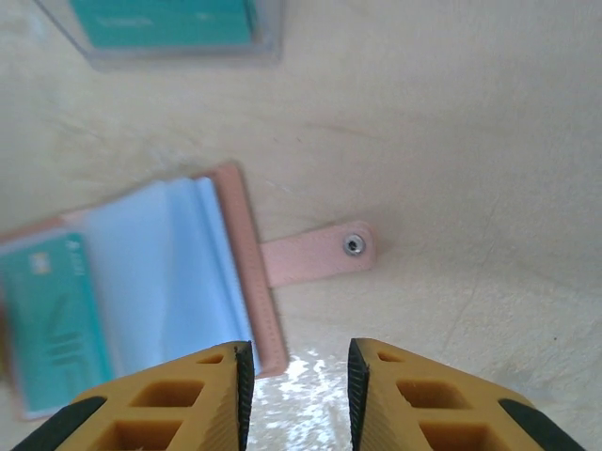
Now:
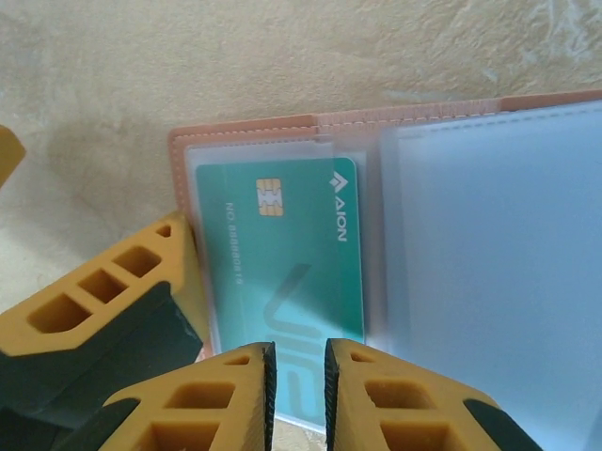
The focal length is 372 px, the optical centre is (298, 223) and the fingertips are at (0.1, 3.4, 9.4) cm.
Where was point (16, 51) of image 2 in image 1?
out of view
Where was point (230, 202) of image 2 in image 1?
[20, 272]
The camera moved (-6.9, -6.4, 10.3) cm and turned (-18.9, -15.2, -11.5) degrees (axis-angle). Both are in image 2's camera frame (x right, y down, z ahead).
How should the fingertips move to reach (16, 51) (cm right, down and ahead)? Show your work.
In image 1: out of view, so can't triangulate
Estimated depth ~ 15.8 cm
Right of the camera ~ -12.1 cm
Down from the camera ~ -7.4 cm
From the fingertips = (right, down, depth) - fingertips = (-12.1, -7.4, 15.8) - (0.1, 3.4, 9.4) = (-12.2, -10.8, 6.4) cm
Between the fingers? no
